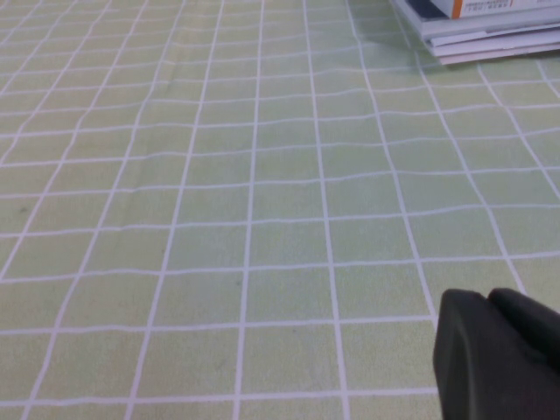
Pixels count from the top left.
camera-to-checked cloth seen at 262,175 distance: 14.4 inches
the spot at pixel 374,328 camera depth: 10.2 inches
the spot at pixel 458,63 to the spot at pixel 288,363 depth separation: 7.4 inches
depth at the spot at pixel 63,151: 16.6 inches
sensor-to-spot at pixel 363,128 distance: 15.3 inches
depth at the spot at pixel 425,144: 14.3 inches
the spot at pixel 436,16 depth estimate: 17.3 inches
